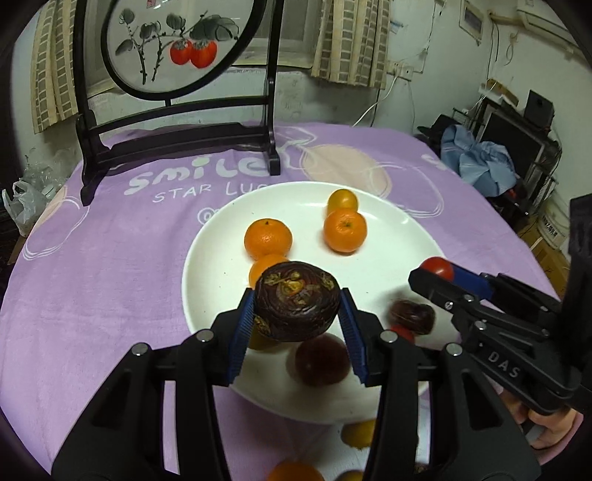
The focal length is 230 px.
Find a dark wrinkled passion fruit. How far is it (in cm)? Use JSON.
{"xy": [296, 310], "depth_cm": 10.0}
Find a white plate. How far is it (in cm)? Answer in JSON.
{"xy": [400, 236], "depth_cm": 25.0}
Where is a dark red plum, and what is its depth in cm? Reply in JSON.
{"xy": [322, 361], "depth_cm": 12.3}
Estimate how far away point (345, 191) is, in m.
0.254
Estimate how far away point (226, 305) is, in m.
0.180
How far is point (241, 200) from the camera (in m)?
0.242
